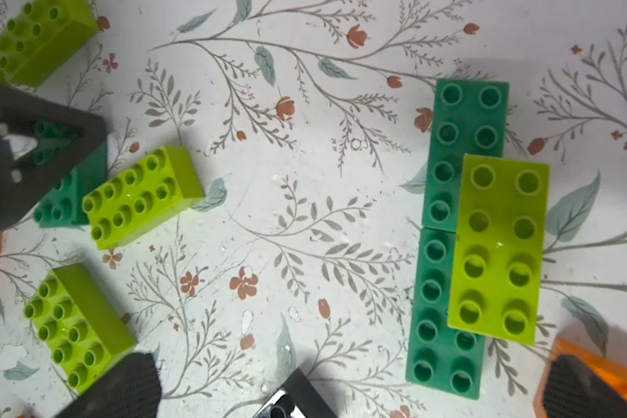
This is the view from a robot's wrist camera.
### What direction, left or right, puts the gripper in line with the lime green lego brick located at column 504, row 185?
[1] left [2] right
2

### How far does the arm still need to advance before the fingertips are even with the lime green lego brick located at column 504, row 185?
[1] 72 millimeters [2] 119 millimeters
1

